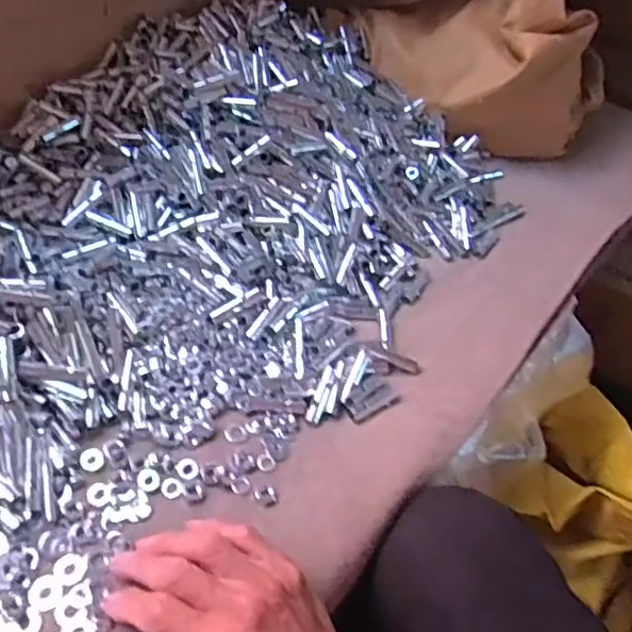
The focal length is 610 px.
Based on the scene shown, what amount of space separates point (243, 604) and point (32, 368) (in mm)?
208

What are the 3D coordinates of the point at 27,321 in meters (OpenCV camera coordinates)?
(-0.204, 0.004, 0.416)

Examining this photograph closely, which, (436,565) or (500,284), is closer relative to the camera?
(436,565)

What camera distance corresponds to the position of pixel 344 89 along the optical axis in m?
0.640

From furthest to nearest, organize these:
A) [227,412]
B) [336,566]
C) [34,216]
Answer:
[34,216] > [227,412] > [336,566]

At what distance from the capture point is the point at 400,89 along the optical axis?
684mm

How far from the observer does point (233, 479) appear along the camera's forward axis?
41.6 centimetres

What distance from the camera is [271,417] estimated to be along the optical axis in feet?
1.482

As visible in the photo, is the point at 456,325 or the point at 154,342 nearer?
the point at 154,342

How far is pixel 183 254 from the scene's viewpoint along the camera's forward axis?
1.650 feet

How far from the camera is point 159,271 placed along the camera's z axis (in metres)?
0.488

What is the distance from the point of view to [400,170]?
2.017ft

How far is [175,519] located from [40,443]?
3.90 inches

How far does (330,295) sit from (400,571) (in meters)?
0.224

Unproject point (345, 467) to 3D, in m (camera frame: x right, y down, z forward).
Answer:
(0.019, 0.104, 0.434)

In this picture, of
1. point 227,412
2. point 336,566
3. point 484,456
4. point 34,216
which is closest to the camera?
point 336,566

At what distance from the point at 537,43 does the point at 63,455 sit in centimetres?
59.9

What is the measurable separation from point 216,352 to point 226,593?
7.15 inches

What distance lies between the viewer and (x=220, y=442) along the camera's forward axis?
17.03 inches

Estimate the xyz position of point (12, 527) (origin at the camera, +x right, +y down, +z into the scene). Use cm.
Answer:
(-18.0, 12.4, 35.9)

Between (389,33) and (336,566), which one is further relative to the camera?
(389,33)

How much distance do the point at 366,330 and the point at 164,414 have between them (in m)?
0.182

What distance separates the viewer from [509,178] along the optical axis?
0.691m
